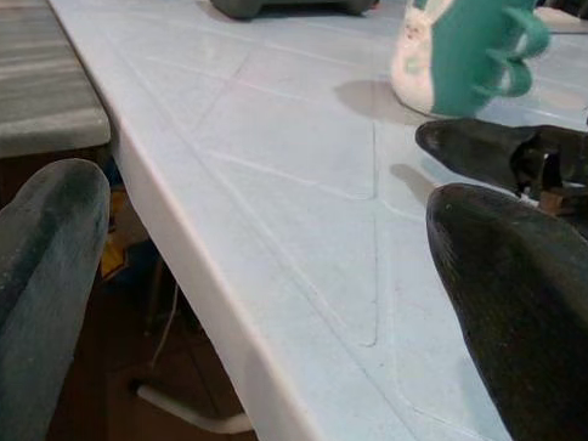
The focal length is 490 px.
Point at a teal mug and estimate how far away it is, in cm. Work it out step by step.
Position in the image: (470, 29)
Endpoints: (403, 29), (522, 59)
Span in pixels = sqrt((522 - 403)^2 + (59 - 29)^2) = 123 px
Physical span: about 8.0 cm
Depth = focal length * physical span / span in pixels = 490 * 8.0 / 123 = 31.9 cm
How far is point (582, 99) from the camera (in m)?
0.440
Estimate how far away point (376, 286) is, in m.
0.197
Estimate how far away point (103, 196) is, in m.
0.100
